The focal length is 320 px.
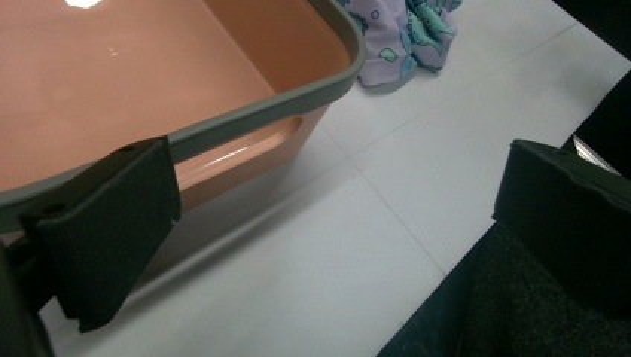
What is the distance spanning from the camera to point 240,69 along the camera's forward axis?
249 mm

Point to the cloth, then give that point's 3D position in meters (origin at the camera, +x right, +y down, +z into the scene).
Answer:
[402, 37], at (0.071, -0.116, 0.265)

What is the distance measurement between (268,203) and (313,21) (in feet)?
0.370

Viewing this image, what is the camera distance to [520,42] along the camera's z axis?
42.9 centimetres

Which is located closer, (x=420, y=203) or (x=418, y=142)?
(x=420, y=203)

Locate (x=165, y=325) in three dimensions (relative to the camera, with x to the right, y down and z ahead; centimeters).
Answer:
(-7.3, 7.2, 15.7)

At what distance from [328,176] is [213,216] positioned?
0.082m

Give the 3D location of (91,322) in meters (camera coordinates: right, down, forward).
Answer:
(-0.042, 0.027, 0.060)

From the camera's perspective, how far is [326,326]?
0.179 metres

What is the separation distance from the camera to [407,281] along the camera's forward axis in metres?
0.208

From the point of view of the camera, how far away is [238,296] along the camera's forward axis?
0.173 m

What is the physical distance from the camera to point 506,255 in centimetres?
24.4

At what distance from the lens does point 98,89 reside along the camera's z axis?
204 mm

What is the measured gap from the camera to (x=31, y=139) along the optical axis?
0.583ft

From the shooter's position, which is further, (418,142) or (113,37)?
(418,142)

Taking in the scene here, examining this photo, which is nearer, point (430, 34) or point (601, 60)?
point (430, 34)

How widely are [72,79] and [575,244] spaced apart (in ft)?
0.849

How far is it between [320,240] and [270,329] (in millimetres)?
59
